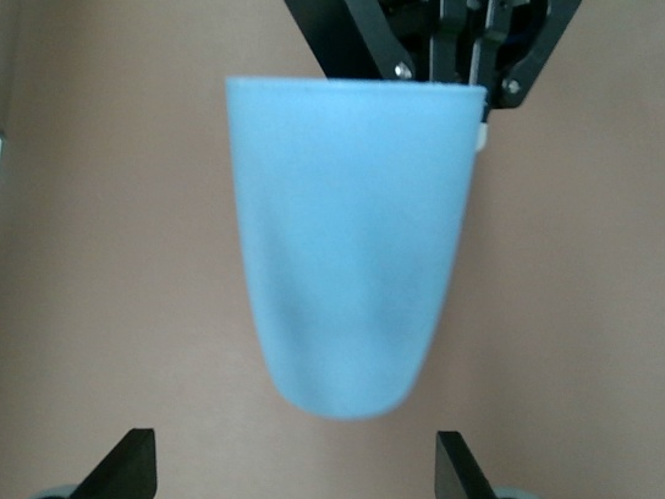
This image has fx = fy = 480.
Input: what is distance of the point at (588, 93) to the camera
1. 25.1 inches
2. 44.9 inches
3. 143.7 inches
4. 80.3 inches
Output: 1
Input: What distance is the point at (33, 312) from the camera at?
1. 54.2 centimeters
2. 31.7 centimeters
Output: 1
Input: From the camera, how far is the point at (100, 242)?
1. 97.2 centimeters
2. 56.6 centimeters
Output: 2
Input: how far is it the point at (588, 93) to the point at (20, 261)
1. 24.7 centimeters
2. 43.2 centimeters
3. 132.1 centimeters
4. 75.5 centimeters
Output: 4
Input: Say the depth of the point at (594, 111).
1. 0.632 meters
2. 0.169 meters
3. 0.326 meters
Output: 1
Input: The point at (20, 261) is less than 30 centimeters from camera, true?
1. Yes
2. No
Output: 2
